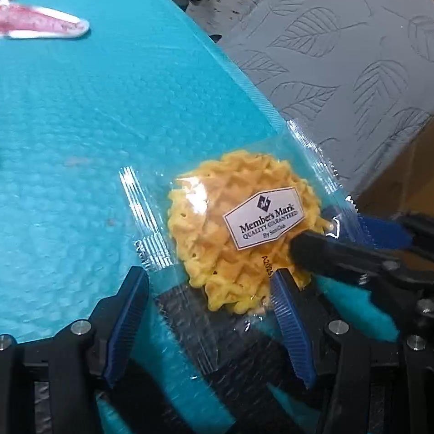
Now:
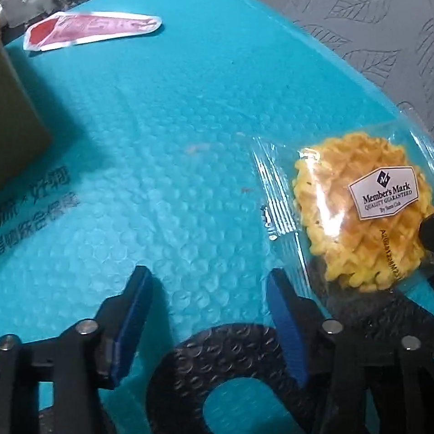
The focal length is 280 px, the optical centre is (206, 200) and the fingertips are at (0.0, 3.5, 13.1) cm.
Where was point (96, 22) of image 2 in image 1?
[31, 17]
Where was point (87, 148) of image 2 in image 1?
out of view
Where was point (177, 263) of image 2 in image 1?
[36, 273]
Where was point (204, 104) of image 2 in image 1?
[98, 118]
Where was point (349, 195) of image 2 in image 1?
[225, 225]
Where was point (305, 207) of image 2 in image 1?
[180, 240]
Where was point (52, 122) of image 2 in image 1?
out of view
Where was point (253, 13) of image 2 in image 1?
[180, 30]
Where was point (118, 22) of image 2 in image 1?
[50, 21]
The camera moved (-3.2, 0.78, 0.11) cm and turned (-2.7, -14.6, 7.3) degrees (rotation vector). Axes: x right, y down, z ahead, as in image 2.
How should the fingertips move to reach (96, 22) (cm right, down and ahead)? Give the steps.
In image 1: (31, 17)
Lens distortion: too large to triangulate
Depth by eye ≈ 22.2 cm
Right of the camera ≈ -11.0 cm
Down from the camera ≈ -17.8 cm
Offset = (right, down, depth) - fingertips = (-11.0, -17.8, 22.2) - (0.0, 3.5, 13.1) = (-11.0, -21.3, 9.1) cm
Would the fingertips close on that exact spot? no
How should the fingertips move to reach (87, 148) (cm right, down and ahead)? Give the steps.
In image 1: out of view, so can't triangulate
Depth by eye ≈ 16.3 cm
Right of the camera ≈ -7.5 cm
Down from the camera ≈ -3.3 cm
Offset = (right, down, depth) - fingertips = (-7.5, -3.3, 16.3) - (0.0, 3.5, 13.1) = (-7.5, -6.8, 3.2) cm
Would the fingertips close on that exact spot? no
